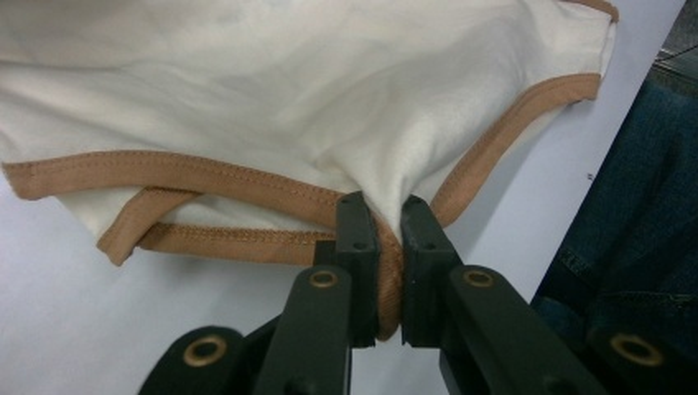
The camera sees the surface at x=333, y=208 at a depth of 0.112 metres.
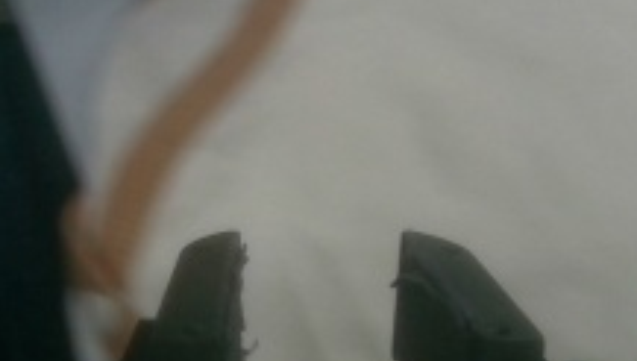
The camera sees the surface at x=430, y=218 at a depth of 0.155 metres.
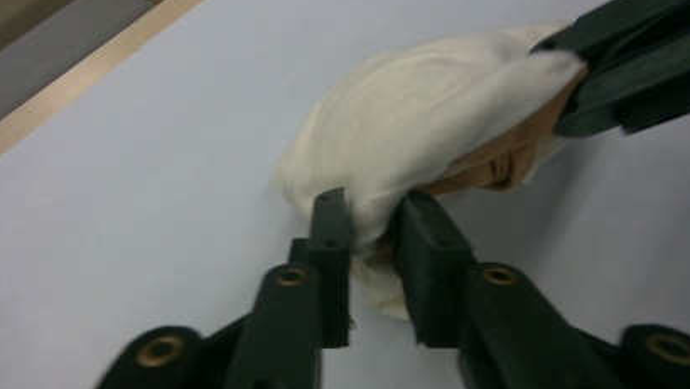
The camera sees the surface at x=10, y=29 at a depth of 1.184 metres.
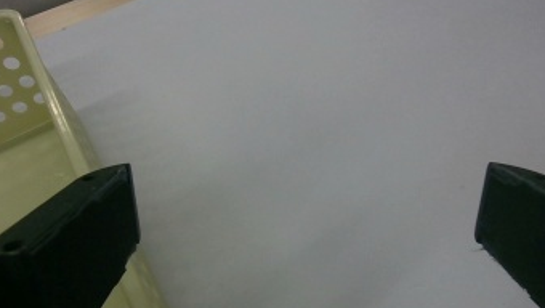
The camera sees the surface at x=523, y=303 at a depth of 0.167 metres.
